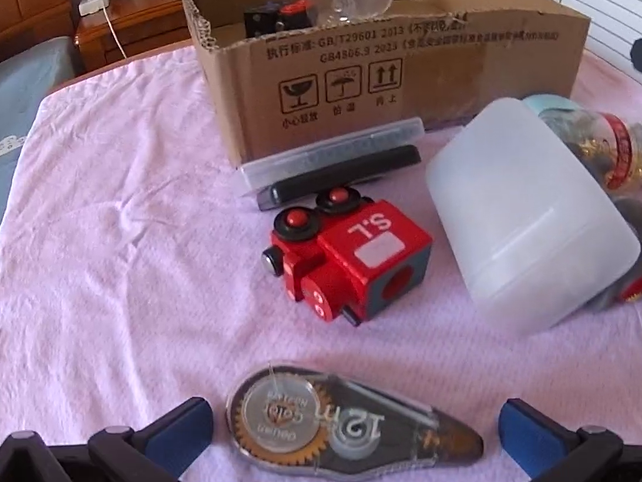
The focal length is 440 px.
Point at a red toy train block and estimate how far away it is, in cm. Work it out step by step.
Location: (349, 255)
Endpoints: (289, 295), (398, 210)
Apparent size = sqrt((398 - 289)^2 + (295 - 210)^2) = 138 px
Real size ≈ 5.4 cm
Distance from the camera = focal length * real size / apparent size = 440 * 5.4 / 138 = 17.2 cm
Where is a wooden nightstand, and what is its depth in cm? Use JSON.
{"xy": [147, 21], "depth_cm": 66.0}
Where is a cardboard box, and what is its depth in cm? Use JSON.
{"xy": [464, 37], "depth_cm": 20.7}
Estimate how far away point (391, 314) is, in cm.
17.6
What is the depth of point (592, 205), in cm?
12.9
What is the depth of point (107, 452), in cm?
8.0
